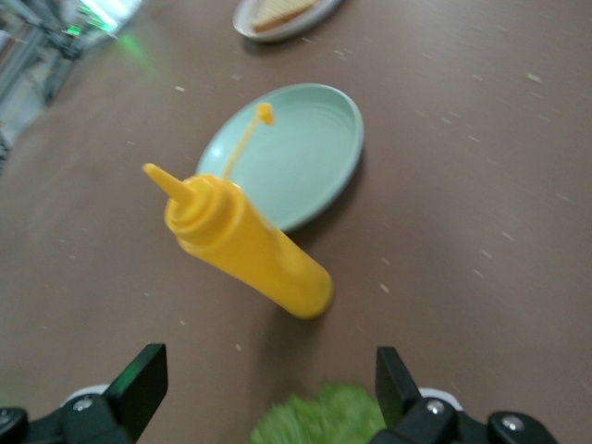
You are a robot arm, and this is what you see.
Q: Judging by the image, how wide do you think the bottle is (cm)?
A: About 4.1 cm.
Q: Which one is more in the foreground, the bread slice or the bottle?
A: The bottle, it seems.
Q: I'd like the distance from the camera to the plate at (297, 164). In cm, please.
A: The plate at (297, 164) sits about 38.1 cm away.
